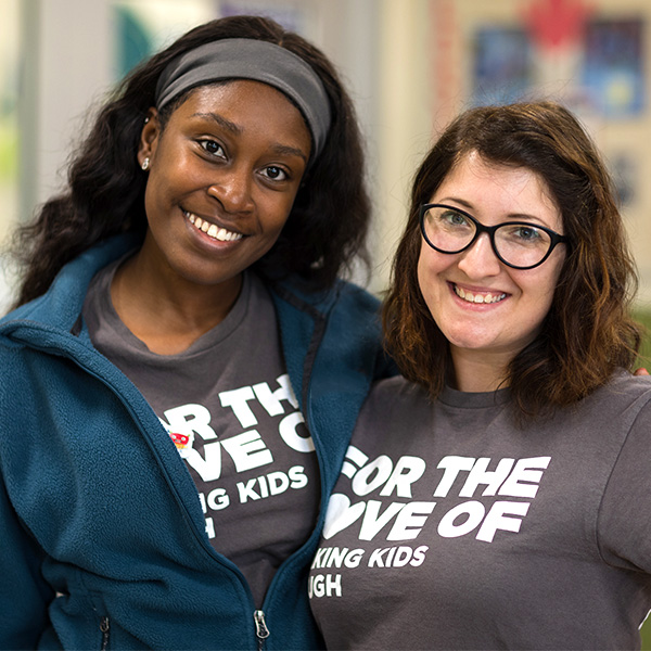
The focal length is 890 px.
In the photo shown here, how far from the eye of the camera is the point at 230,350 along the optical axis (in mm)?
1794

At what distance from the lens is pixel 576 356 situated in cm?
149

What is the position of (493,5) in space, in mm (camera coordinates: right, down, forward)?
(835, -1591, 4441)

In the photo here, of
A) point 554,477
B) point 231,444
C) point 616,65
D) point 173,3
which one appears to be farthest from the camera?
point 616,65

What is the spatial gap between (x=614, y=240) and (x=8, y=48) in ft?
7.84

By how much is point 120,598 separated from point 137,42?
2.47 metres

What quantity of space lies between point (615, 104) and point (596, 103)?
101 millimetres

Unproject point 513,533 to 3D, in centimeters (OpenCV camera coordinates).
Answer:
(30, 33, 141)

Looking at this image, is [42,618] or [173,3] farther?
[173,3]

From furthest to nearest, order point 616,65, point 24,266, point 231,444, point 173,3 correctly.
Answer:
point 616,65 → point 173,3 → point 24,266 → point 231,444

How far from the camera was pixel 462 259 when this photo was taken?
1518 mm

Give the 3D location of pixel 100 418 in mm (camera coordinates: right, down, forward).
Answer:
(-398, 164, 1575)

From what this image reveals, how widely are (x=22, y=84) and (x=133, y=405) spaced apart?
2.05m

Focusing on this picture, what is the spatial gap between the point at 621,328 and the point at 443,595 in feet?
1.84

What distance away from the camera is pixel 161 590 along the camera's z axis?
5.21ft

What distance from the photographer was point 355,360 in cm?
189

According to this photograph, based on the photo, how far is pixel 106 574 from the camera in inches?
61.7

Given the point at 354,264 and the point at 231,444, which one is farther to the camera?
the point at 354,264

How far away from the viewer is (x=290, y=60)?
1.76 meters

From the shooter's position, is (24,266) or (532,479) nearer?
(532,479)

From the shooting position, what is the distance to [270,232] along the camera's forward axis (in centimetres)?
179

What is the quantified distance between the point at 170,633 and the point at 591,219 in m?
1.04

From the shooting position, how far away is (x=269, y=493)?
65.8 inches
